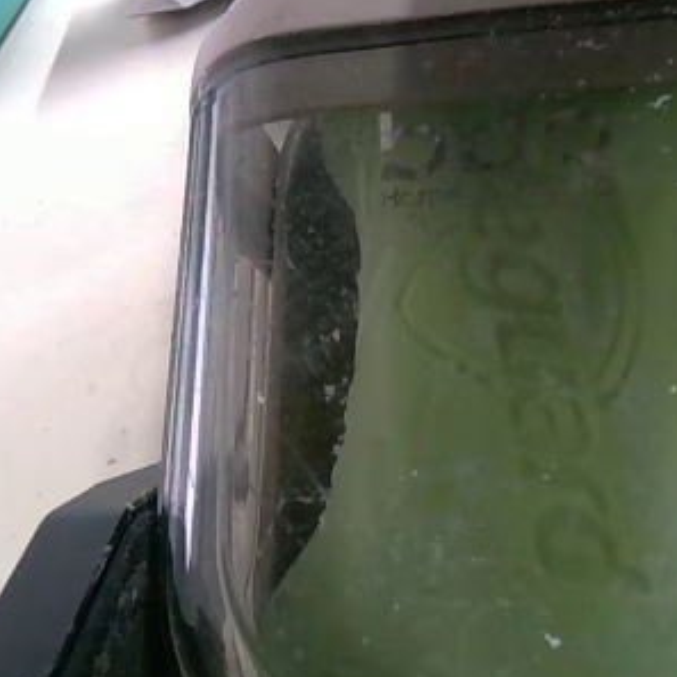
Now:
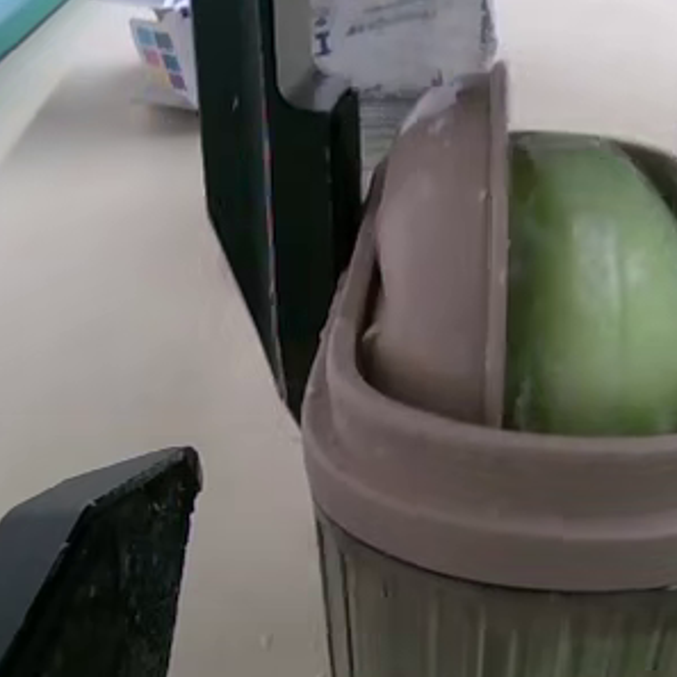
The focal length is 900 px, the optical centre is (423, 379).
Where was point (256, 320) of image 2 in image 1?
moved
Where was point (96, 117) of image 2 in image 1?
[106, 43]
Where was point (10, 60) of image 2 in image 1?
[22, 21]
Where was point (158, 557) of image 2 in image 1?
on the gripper
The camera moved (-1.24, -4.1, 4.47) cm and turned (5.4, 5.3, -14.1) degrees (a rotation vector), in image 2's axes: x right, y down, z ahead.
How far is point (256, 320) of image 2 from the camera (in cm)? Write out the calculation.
Match in image 1: it moved, so can't triangulate
Estimated depth ≈ 10.5 cm
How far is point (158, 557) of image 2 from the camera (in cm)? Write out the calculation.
Match in image 1: it moves with the camera, so can't triangulate
Estimated depth ≈ 8.8 cm
